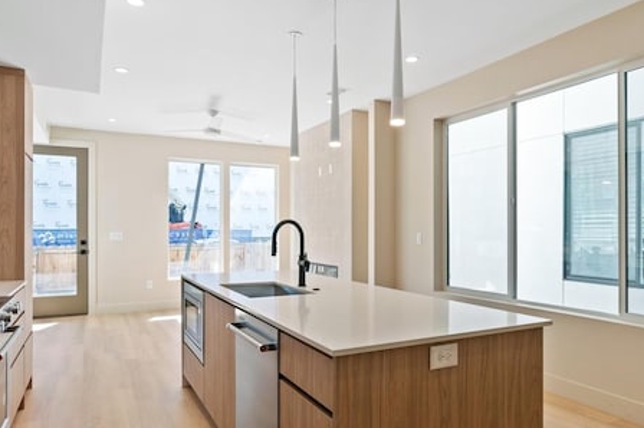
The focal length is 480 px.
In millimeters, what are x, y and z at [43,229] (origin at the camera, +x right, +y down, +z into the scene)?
(-3813, 213, 6696)

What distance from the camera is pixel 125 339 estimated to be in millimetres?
5387

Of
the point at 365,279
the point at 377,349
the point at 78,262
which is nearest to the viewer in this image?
the point at 377,349

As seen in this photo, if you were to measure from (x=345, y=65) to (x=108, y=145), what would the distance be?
4.32m

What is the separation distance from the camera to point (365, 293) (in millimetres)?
2764

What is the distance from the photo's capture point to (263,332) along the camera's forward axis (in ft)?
6.88

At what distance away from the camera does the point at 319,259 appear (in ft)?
21.4

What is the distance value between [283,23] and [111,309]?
206 inches

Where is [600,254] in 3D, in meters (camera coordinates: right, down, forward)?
(2.04, 0.30, 3.44)

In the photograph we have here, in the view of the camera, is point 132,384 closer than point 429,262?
Yes

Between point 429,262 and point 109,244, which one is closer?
point 429,262

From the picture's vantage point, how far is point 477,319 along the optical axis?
6.48ft

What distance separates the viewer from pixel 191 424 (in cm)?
308

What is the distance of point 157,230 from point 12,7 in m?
4.99

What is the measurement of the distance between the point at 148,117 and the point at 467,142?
3.98 m

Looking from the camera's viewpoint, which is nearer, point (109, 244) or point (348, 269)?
point (348, 269)

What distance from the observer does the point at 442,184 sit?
5.00 meters

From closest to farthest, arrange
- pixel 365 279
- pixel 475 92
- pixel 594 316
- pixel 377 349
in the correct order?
1. pixel 377 349
2. pixel 594 316
3. pixel 475 92
4. pixel 365 279

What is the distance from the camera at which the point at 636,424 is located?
3.01 metres

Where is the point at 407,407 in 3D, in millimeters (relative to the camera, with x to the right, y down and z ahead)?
(301, 678, 1649)

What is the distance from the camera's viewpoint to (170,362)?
448cm

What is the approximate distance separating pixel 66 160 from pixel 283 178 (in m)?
3.28

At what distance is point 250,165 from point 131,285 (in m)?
2.64
